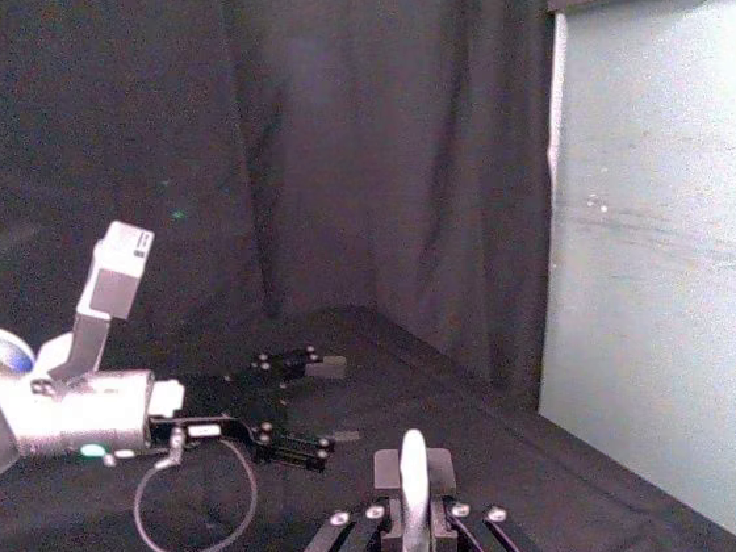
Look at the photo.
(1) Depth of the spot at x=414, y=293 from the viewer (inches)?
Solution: 37.0 in.
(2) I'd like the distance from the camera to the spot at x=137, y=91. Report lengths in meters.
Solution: 0.703 m.
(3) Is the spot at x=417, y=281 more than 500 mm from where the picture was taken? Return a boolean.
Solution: True
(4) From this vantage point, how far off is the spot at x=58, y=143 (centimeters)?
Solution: 69.5 cm.
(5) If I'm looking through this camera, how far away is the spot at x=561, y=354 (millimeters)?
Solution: 934 mm.
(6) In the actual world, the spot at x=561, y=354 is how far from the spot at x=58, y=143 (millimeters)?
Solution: 866 mm.
